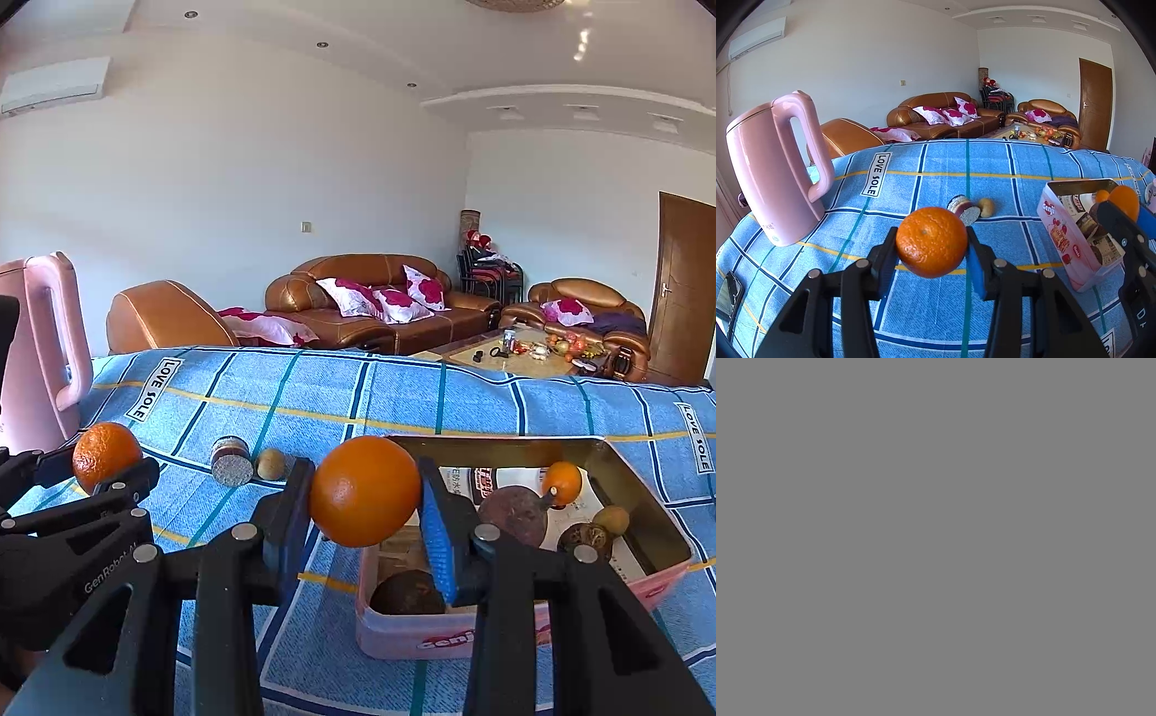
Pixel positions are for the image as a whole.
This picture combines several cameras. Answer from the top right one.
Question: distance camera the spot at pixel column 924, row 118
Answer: 2.127 meters

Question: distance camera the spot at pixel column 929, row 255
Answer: 0.087 meters

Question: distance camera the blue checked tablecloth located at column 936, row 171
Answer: 0.277 meters

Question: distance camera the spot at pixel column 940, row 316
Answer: 0.118 meters

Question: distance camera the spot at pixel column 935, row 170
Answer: 0.278 meters

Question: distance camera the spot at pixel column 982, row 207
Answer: 0.211 meters

